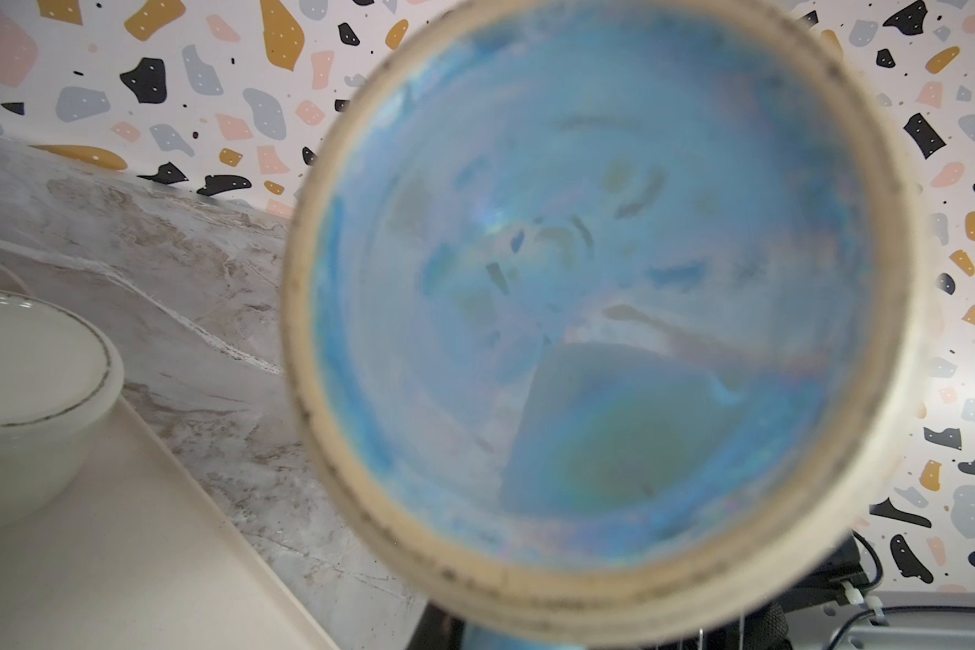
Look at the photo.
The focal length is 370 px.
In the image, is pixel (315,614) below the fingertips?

yes

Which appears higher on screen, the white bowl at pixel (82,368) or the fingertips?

the white bowl at pixel (82,368)

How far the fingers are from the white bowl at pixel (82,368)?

approx. 0.228 m

